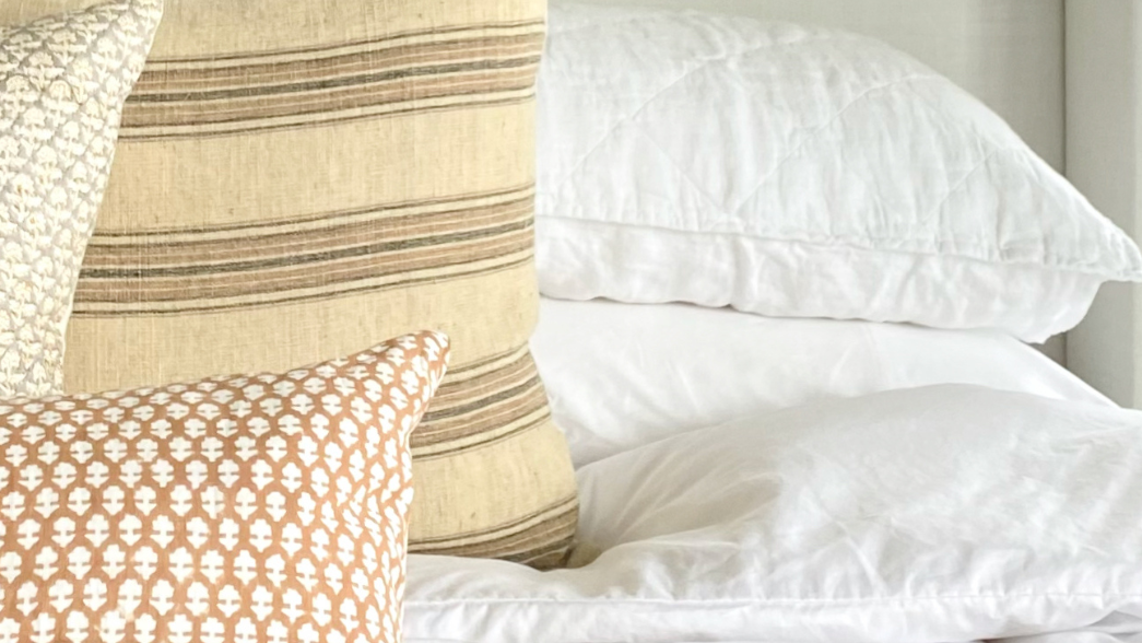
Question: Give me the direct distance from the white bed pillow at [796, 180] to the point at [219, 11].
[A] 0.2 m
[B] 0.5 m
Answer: B

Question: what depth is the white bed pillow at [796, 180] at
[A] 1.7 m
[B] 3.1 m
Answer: A

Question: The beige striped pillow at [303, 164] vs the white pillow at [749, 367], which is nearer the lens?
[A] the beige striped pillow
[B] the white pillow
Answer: A

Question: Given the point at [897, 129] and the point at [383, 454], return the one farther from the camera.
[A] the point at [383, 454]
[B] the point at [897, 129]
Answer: B

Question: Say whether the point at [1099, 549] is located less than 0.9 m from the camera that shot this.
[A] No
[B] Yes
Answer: A

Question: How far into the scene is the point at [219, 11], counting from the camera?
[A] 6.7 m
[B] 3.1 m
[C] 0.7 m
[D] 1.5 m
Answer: D

